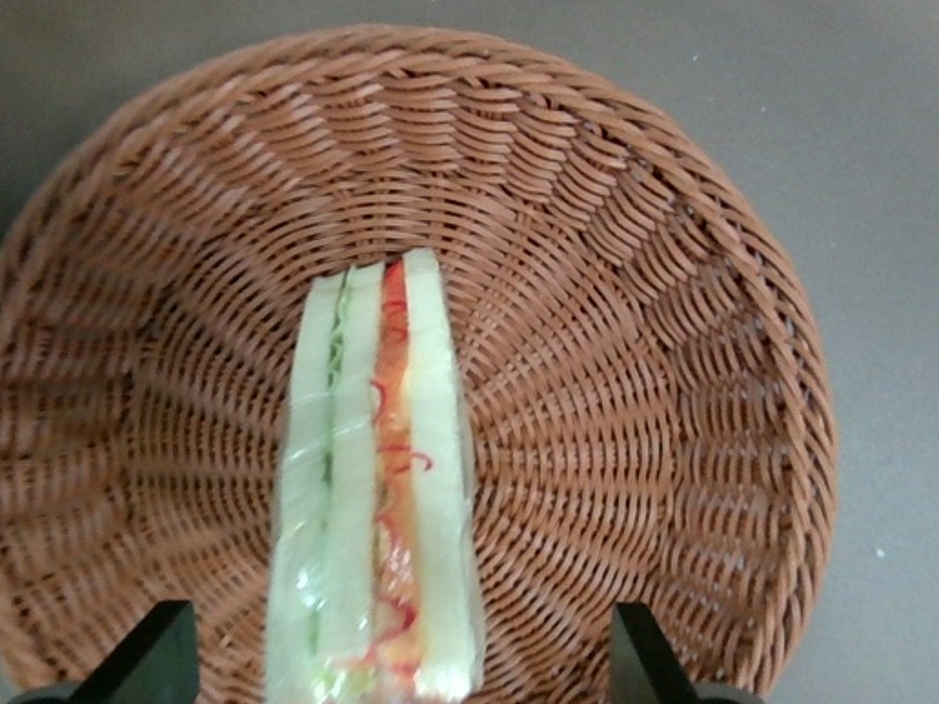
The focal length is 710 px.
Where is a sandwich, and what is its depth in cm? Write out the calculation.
Pixel: (372, 506)
Endpoints: (273, 511), (472, 511)
Apparent size = 472 − 273 = 199 px
Actual size ≈ 5.4 cm
Depth = focal length × actual size ÷ apparent size = 710 × 5.4 ÷ 199 = 19.3 cm
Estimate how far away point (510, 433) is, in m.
0.270
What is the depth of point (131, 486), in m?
0.274
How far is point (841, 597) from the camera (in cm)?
29.4
